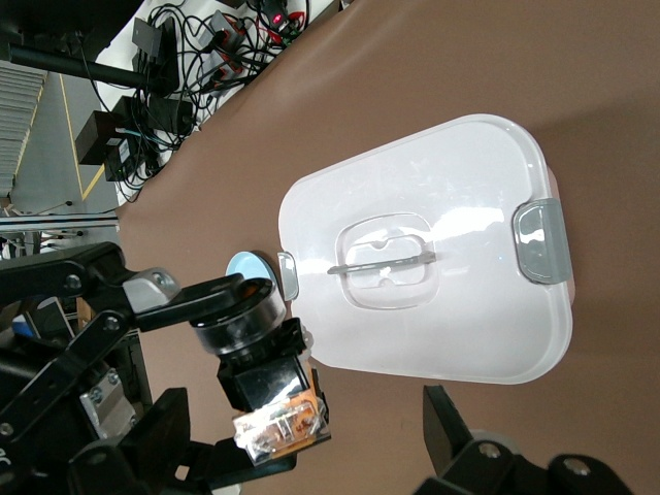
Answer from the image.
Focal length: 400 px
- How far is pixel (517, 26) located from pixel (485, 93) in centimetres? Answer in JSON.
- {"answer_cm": 7.6}
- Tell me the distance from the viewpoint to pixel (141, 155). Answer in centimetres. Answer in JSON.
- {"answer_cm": 115.8}
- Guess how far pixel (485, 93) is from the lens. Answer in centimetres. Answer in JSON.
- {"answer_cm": 48.3}
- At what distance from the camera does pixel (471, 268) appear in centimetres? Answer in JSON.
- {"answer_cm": 35.3}
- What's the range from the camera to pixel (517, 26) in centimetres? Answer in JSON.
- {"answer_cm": 45.1}
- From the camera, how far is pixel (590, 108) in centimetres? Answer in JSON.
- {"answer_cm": 41.0}
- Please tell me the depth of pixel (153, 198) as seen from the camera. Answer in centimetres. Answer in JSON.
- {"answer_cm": 117.3}
